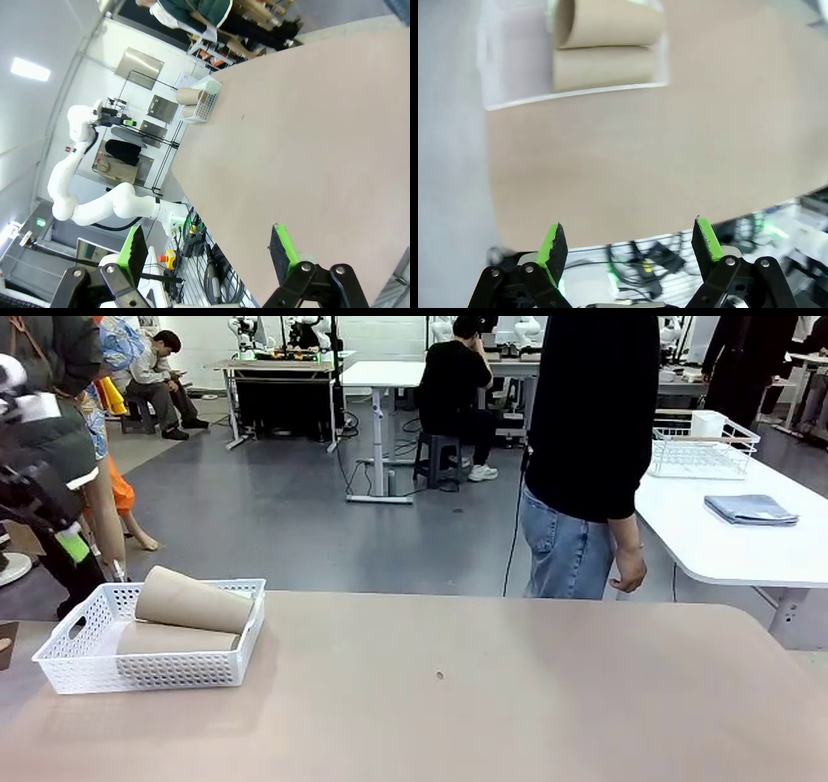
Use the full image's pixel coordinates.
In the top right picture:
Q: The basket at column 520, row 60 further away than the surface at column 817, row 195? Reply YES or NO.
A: NO
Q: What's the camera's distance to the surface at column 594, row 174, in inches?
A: The depth is 17 in.
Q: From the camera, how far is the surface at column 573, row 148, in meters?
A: Somewhere near 0.41 m.
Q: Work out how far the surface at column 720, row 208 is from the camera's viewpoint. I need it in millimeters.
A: Somewhere near 520 mm.
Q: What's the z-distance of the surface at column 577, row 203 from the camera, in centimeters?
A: Somewhere near 43 cm.
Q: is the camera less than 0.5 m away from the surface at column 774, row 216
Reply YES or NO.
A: NO
